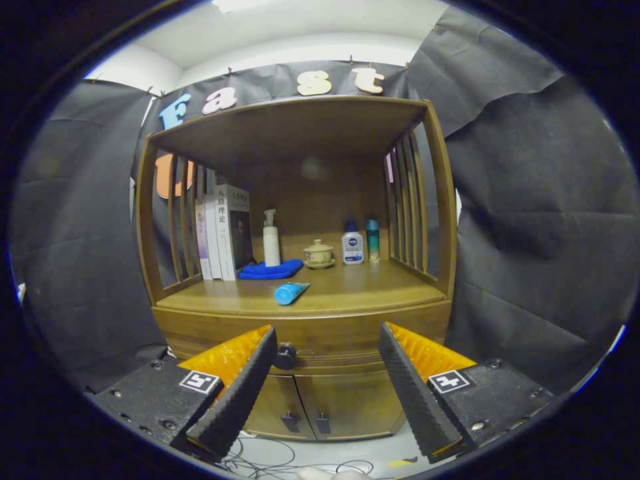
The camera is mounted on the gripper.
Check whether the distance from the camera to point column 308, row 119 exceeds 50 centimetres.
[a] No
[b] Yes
a
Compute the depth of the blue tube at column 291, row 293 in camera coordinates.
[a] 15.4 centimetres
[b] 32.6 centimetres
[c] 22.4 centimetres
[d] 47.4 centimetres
b
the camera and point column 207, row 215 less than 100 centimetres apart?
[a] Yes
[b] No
a
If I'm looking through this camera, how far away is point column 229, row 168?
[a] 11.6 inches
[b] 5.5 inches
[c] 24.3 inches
c
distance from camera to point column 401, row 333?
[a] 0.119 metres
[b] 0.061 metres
a
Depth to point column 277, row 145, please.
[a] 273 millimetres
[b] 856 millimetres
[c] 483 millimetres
c
